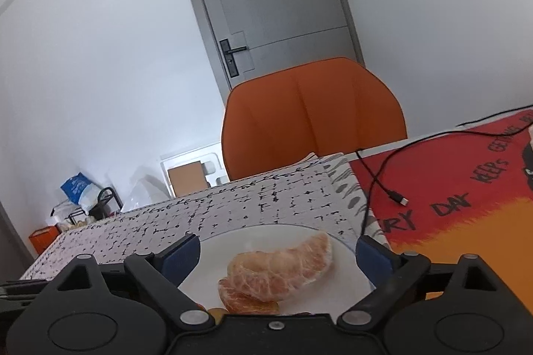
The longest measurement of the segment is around 8.1 centimeters.
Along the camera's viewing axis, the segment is 19.9 centimeters out.
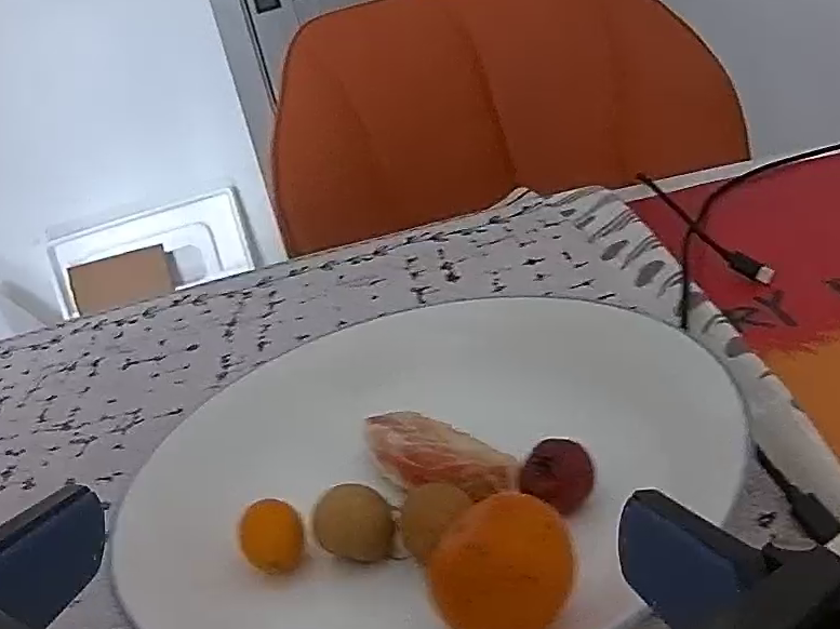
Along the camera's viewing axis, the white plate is 28.3 centimeters out.
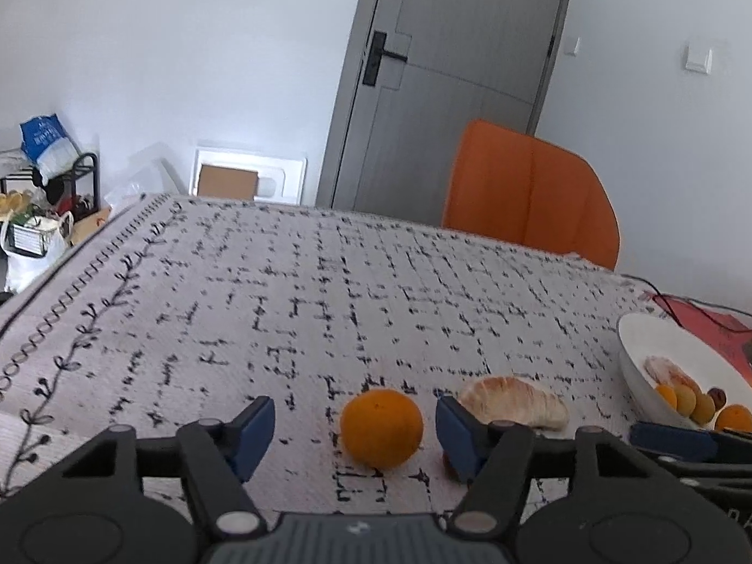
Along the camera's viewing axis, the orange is 17.1 centimeters out.
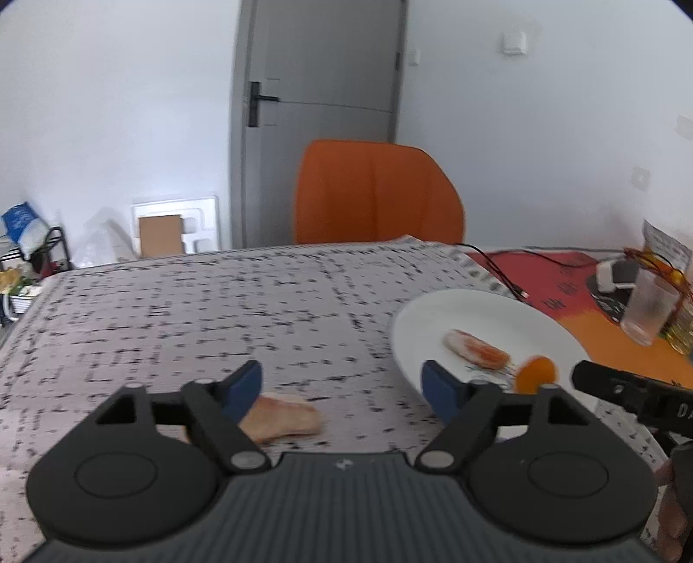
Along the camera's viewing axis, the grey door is 137.8 centimeters out.
